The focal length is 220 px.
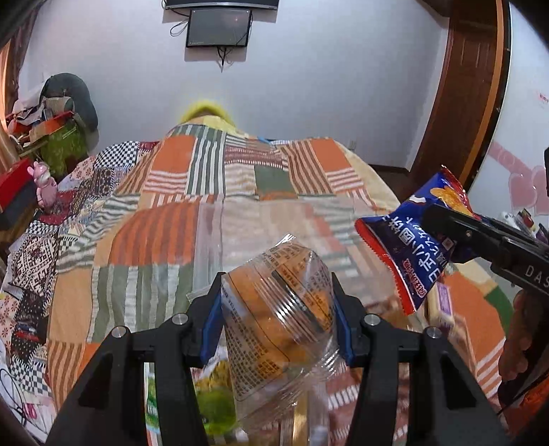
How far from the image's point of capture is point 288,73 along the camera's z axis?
4.255 ft

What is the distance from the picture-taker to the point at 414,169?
2.018 meters

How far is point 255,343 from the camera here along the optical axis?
0.255ft

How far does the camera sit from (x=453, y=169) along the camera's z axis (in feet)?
4.859

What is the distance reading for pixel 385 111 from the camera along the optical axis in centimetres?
165.2

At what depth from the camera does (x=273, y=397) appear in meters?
0.071

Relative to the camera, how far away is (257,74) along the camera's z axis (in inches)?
49.43

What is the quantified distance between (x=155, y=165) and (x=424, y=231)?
645 millimetres

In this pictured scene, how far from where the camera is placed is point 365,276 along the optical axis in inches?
11.83

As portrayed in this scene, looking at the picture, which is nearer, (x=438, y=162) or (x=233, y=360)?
(x=233, y=360)

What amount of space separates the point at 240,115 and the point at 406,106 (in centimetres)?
161.3

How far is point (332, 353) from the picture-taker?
8.2 cm

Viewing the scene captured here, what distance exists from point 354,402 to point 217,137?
2.632 ft

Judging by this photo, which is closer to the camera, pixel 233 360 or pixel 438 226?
pixel 233 360

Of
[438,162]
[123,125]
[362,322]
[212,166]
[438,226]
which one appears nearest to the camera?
[362,322]

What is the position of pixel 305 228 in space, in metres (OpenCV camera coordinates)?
(0.055, 0.010, 0.386)

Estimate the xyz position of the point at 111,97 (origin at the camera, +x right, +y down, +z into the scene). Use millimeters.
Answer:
(-1151, -882, 1017)

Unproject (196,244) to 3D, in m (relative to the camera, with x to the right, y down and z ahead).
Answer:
(-0.120, 0.033, 0.322)

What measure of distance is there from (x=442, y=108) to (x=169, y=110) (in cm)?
245.2

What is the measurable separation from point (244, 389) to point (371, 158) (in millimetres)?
2286

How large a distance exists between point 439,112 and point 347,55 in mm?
1144

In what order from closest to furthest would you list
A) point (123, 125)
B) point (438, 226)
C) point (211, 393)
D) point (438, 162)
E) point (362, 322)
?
point (362, 322) → point (438, 226) → point (211, 393) → point (123, 125) → point (438, 162)
